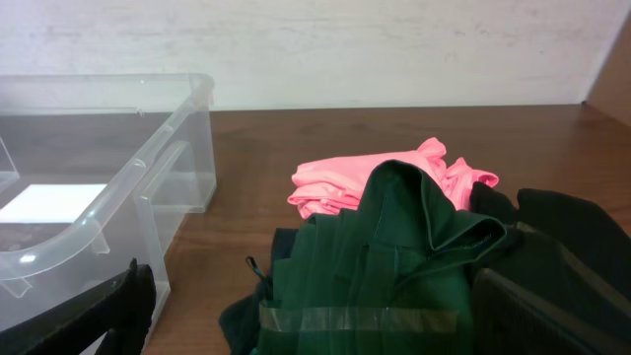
1. Against the green garment at column 371, row 286, is the pink garment at column 329, row 180 nearer to or farther from the camera? Reply closer or farther.
farther
2. For lining up with the container at column 108, row 163, which lateral direction is correct for the gripper?
left
3. Is the black garment at column 240, row 323 sitting left or right of the container at column 108, row 163 in the photo?
right
4. Taking the pink garment at column 329, row 180 as the starting point, is the black garment at column 240, row 323 up or down in the frame?
down
5. Is the container at column 108, row 163 a place that the green garment at column 371, row 286 reaches by moving closer to the camera or farther from the camera?
farther
